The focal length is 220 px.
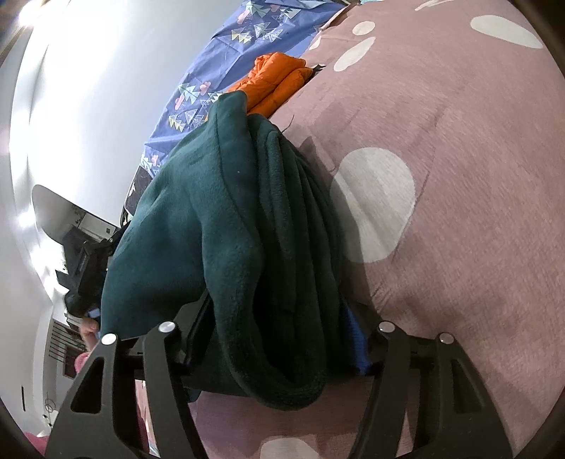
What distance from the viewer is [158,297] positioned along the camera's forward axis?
0.110 m

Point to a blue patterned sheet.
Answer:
(230, 46)

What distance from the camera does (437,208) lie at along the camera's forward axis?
0.253 feet

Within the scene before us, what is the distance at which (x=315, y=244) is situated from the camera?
0.109 m

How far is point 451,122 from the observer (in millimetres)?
74

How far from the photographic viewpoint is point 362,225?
0.376 feet

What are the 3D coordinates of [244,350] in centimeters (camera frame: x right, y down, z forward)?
(-1.3, 4.3, 6.8)

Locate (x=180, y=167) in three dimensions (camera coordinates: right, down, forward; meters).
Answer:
(-0.073, -0.045, 0.141)

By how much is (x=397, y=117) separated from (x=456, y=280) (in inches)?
3.93

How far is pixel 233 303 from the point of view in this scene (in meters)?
0.075

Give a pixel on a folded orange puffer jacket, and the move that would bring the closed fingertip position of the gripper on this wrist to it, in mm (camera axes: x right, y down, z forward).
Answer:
(278,77), offset (-4, -288, 166)

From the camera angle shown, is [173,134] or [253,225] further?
[173,134]

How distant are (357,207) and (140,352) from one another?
0.428ft

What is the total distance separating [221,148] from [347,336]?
0.127 metres

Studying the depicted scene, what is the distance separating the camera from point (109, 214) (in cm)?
167.0

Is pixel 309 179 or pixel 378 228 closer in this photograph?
pixel 378 228

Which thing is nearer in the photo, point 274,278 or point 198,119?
point 274,278

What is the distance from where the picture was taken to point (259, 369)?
0.066 metres
